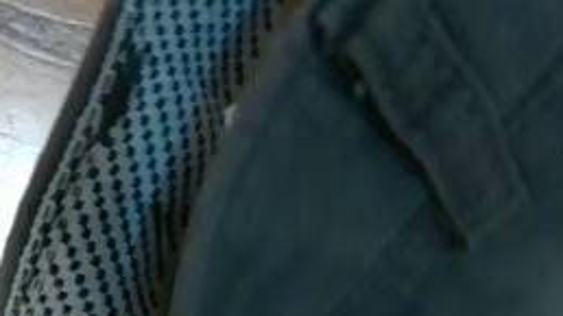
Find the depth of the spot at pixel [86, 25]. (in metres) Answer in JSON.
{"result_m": 0.113}
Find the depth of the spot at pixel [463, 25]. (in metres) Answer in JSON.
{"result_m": 0.121}
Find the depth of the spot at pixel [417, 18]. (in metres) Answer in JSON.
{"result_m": 0.119}
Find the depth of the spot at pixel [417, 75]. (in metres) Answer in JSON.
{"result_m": 0.121}
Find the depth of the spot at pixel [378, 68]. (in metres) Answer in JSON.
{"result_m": 0.120}
